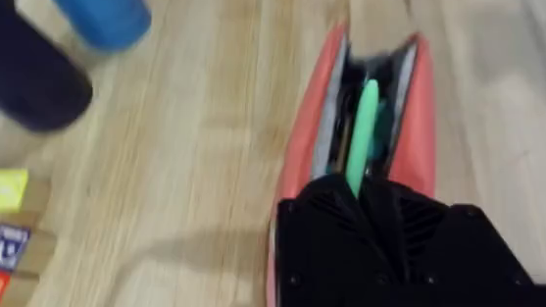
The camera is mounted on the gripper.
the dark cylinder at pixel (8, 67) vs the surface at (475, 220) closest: surface at (475, 220)
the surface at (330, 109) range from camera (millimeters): 203
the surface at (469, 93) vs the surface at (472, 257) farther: surface at (469, 93)
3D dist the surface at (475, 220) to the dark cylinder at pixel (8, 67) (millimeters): 311
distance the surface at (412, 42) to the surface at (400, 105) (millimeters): 54
